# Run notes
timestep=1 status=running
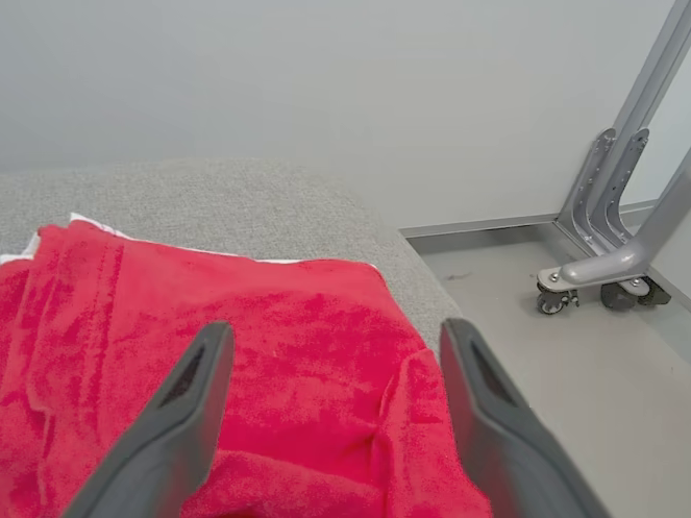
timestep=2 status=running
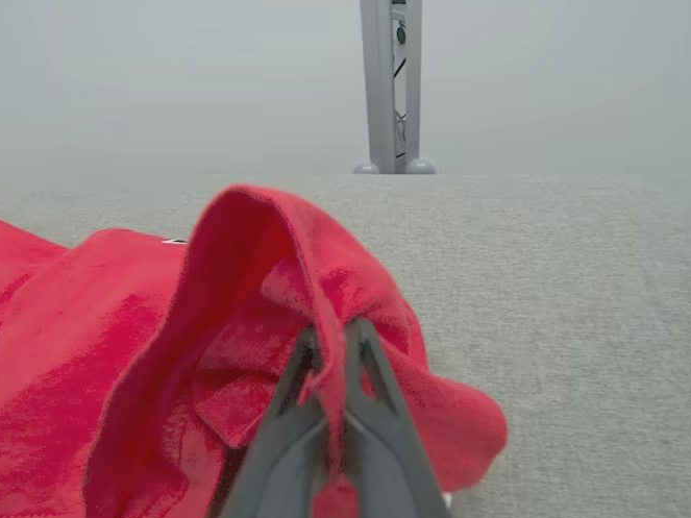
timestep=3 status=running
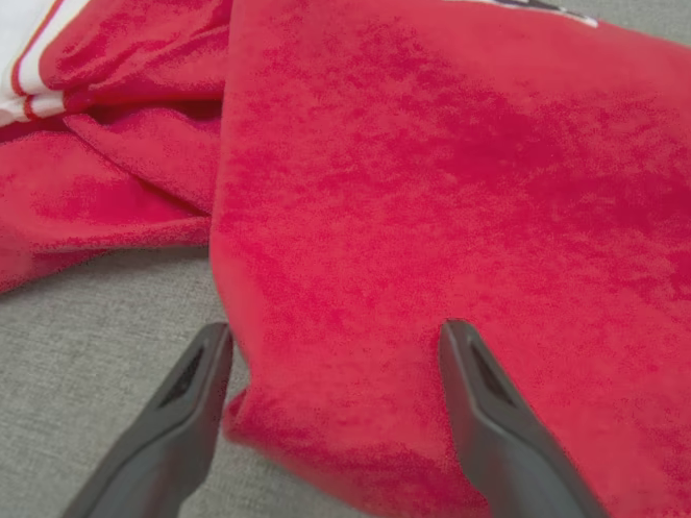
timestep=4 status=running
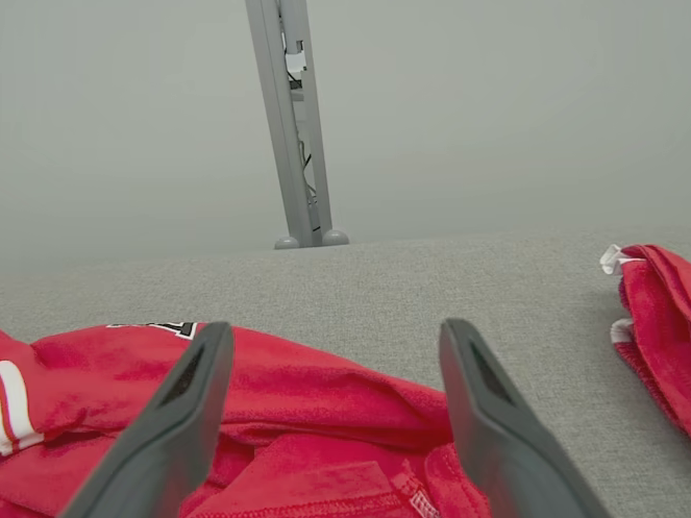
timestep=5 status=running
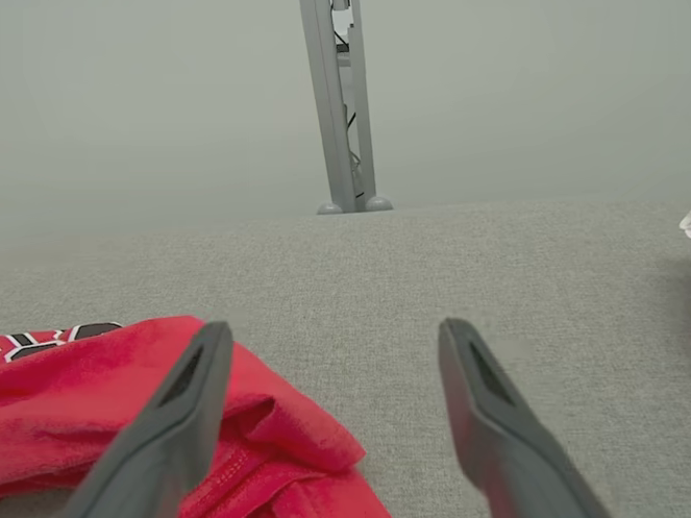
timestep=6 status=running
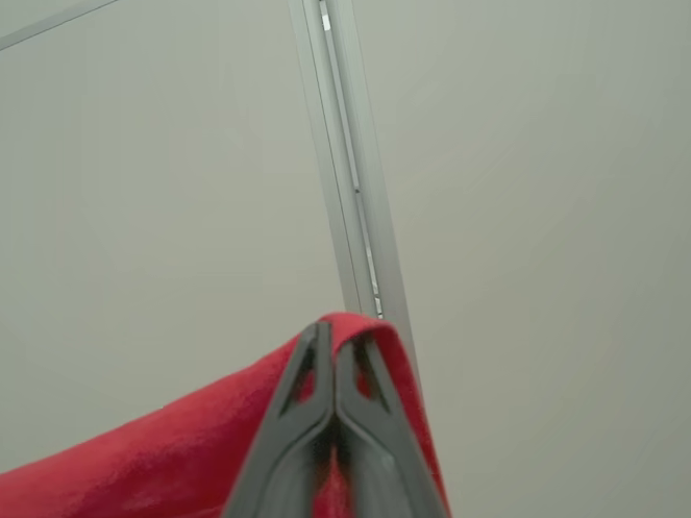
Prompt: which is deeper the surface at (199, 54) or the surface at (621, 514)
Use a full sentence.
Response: Of the pair the surface at (199, 54) and the surface at (621, 514), the one farther out is the surface at (199, 54).

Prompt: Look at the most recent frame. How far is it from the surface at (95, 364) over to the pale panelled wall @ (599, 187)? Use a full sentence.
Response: The distance of the surface at (95, 364) from the pale panelled wall @ (599, 187) is about 27.0 inches.

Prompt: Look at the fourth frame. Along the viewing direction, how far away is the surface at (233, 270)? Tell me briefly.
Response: The surface at (233, 270) is at a depth of 17.3 inches.

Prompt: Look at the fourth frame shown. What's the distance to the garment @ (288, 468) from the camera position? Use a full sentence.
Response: The estimated depth of the garment @ (288, 468) from the camera is 8.0 inches.

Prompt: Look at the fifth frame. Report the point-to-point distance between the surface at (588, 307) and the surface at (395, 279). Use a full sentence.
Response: The distance separating the surface at (588, 307) and the surface at (395, 279) is roughly 4.6 inches.

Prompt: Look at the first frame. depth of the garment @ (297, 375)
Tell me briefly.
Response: The garment @ (297, 375) is at a depth of 6.1 inches.

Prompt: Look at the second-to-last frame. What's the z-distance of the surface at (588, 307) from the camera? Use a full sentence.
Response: Measured from the camera, the surface at (588, 307) is 11.9 inches away.

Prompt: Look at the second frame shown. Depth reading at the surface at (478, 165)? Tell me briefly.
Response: The surface at (478, 165) is at a depth of 27.3 inches.

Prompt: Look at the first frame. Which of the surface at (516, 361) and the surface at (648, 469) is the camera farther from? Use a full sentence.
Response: For the surface at (516, 361) versus the surface at (648, 469), the deeper object is the surface at (516, 361).

